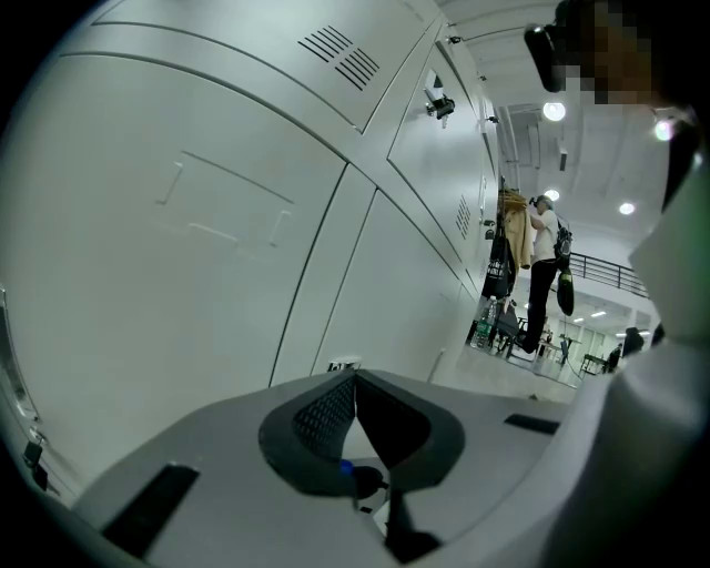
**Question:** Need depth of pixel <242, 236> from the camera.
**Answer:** 7.5 cm

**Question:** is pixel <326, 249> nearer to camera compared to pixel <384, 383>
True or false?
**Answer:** false

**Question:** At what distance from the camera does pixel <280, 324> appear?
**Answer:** 9.8 cm

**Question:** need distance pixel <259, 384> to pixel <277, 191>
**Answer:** 12.2 cm

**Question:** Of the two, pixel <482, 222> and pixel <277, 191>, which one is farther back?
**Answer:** pixel <482, 222>

